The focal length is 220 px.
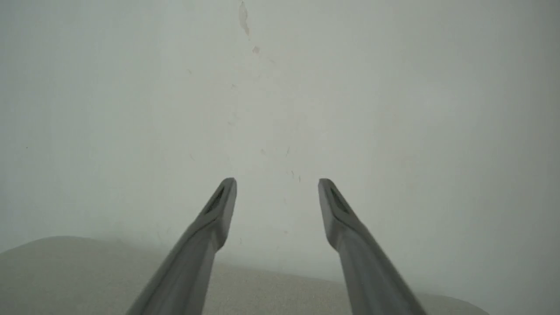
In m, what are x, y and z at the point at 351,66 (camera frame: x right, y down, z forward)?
(0.153, -0.191, 0.455)

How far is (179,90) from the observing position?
0.551 meters

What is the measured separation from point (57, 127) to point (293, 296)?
0.860 meters

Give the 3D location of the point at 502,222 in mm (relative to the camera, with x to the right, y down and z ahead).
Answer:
(504, 148, 463)

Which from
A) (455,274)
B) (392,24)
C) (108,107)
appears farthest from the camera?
(108,107)

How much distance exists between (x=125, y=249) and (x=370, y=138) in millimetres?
609

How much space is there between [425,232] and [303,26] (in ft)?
1.786

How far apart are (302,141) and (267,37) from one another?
0.246 m

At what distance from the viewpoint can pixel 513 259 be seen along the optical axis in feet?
1.559

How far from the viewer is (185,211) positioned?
629 mm

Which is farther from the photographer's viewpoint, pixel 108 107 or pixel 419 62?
pixel 108 107

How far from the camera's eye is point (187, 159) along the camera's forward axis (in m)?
0.589

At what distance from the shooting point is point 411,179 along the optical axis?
18.93 inches

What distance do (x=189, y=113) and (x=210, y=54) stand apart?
0.156 m

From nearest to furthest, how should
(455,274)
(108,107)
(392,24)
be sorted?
(392,24)
(455,274)
(108,107)

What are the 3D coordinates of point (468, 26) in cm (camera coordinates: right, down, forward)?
(36.6, -25.2, 39.6)

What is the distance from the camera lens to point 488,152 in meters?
0.437

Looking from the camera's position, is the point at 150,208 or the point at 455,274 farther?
the point at 150,208

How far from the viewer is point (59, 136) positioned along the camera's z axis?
67.3 centimetres

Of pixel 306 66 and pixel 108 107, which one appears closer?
pixel 306 66

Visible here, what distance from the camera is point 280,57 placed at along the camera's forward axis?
48.2cm

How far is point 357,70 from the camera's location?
1.489 ft

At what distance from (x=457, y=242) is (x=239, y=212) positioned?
53.9 centimetres
